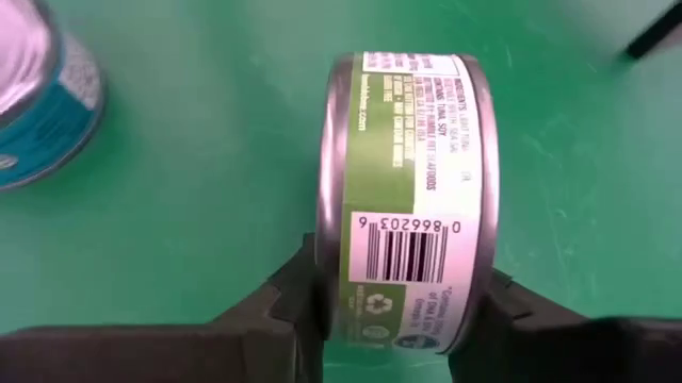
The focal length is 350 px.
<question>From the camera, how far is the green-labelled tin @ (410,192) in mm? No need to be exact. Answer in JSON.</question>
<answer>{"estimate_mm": 66}</answer>
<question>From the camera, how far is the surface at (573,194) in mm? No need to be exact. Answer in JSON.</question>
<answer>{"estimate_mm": 162}</answer>
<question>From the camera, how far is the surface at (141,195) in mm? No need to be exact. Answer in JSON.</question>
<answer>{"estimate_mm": 146}</answer>
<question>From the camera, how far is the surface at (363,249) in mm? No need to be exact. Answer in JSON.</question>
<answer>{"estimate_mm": 68}</answer>
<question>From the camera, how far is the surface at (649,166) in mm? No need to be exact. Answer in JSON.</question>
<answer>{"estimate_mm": 171}</answer>
